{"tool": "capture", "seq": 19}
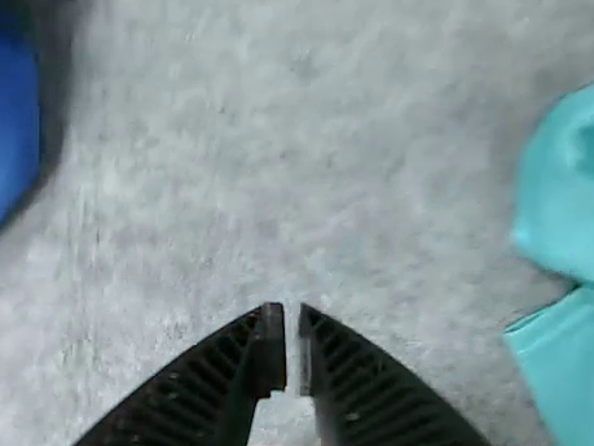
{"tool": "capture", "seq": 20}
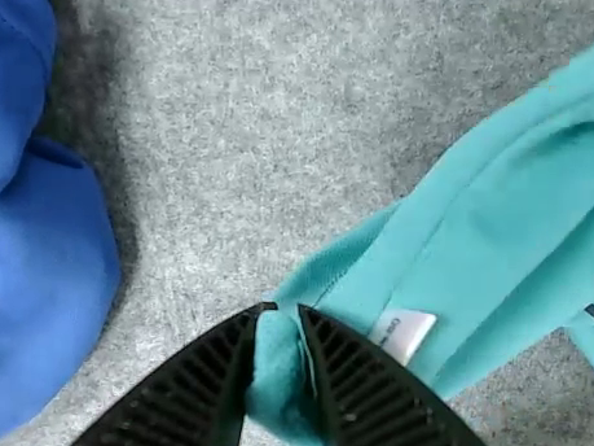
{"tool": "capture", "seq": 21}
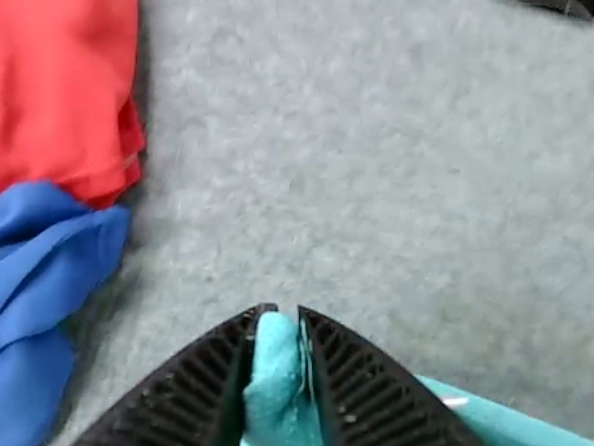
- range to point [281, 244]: 40.1 cm
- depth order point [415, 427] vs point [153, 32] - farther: Point [153, 32]
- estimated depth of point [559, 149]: 45.2 cm
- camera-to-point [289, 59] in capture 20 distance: 23.0 cm
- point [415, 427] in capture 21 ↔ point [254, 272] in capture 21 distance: 30.2 cm
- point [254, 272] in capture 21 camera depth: 39.1 cm
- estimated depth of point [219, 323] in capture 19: 25.4 cm
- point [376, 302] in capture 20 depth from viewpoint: 14.6 cm
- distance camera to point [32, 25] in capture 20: 19.9 cm
